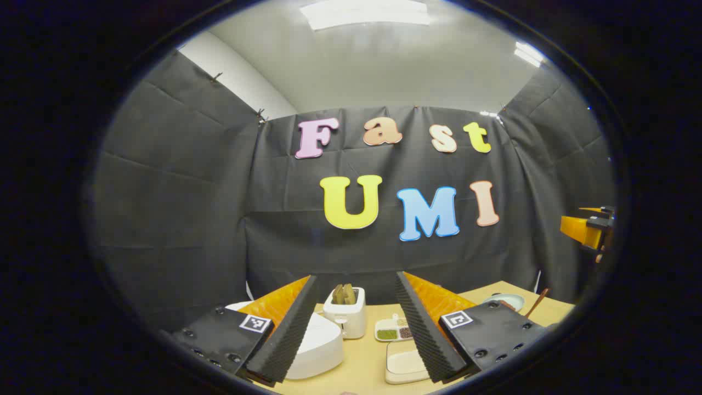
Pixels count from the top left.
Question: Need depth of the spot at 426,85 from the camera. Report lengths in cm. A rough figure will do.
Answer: 174 cm

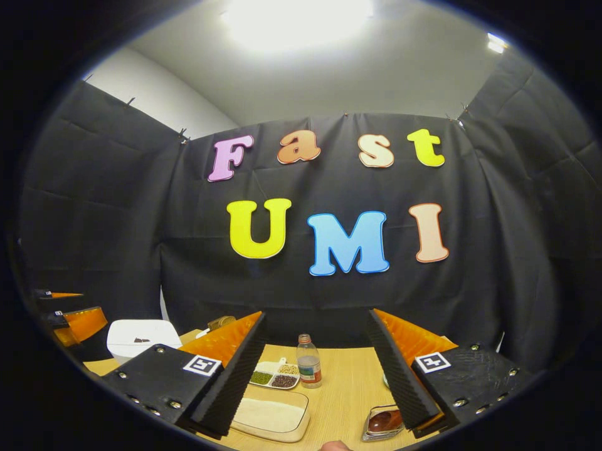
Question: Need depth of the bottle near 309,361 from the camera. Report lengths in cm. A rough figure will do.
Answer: 40 cm

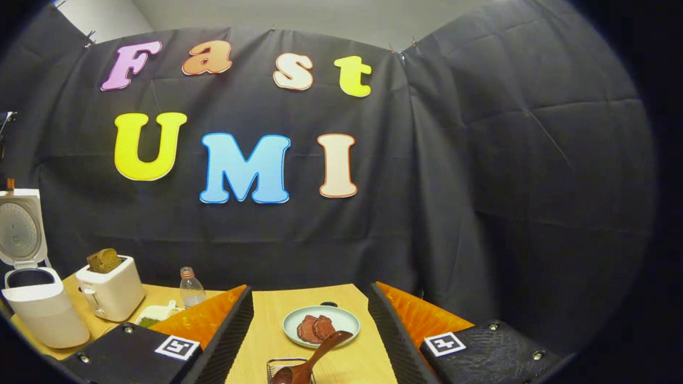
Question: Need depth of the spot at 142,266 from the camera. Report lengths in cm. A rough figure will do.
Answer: 63 cm

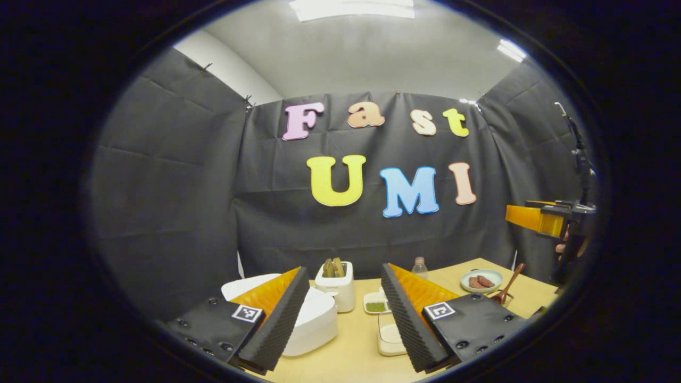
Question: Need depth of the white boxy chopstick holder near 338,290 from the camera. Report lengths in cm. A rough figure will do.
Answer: 49 cm

